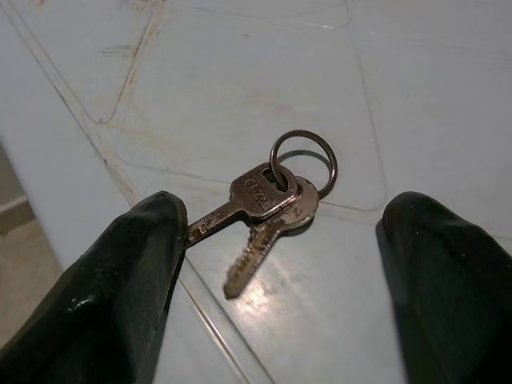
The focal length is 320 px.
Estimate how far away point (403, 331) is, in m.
0.090
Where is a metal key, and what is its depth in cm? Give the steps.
Position in the image: (299, 212)
Edges: (223, 288), (314, 187)
Size in pixels = √((314 − 223)² + (288 − 187)²) = 136 px
Physical size ≈ 4.4 cm
Distance = focal length × physical size ÷ size in pixels = 320 × 4.4 ÷ 136 = 10.4 cm
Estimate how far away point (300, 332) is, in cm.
8.9
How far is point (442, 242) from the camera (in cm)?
7.1
